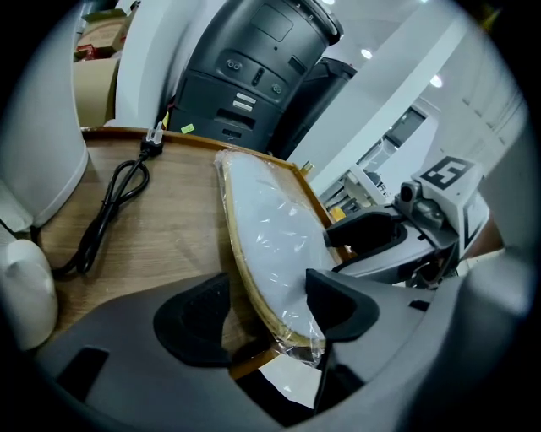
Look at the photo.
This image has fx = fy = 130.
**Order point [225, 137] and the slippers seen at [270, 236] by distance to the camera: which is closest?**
the slippers seen at [270, 236]

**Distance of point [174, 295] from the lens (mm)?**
about 47 mm

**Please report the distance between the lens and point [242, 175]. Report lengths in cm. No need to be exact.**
about 13 cm

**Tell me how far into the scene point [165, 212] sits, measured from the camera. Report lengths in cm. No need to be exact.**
about 11 cm

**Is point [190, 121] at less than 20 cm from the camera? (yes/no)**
no

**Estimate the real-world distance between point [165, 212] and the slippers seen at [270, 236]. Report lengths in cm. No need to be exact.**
about 11 cm

